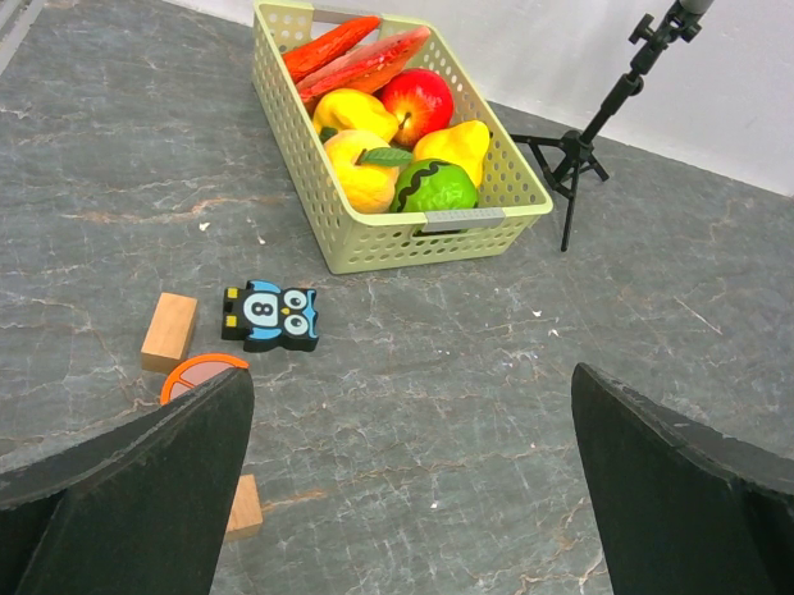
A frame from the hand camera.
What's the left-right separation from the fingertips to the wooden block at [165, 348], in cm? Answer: 16.2 centimeters to the left.
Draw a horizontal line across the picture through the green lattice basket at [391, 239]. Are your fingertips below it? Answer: Yes.
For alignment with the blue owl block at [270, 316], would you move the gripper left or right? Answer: Left.
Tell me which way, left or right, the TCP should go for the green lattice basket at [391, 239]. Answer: Left.
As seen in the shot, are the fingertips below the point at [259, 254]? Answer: Yes.
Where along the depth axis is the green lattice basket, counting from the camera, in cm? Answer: 45.7 centimeters.
